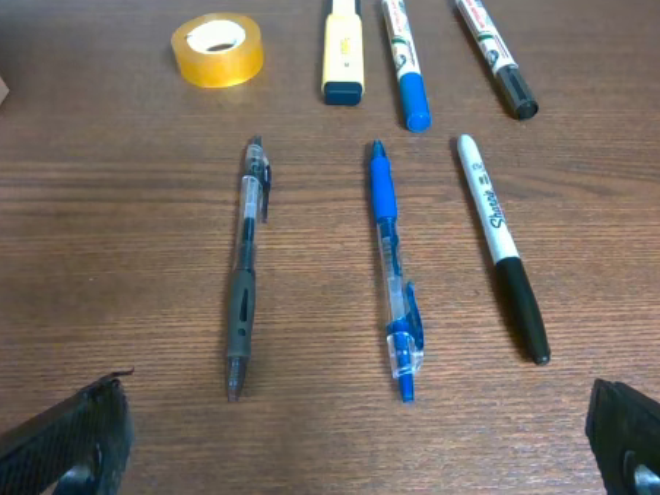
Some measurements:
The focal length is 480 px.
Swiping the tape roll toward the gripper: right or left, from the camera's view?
right
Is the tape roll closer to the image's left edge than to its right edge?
yes
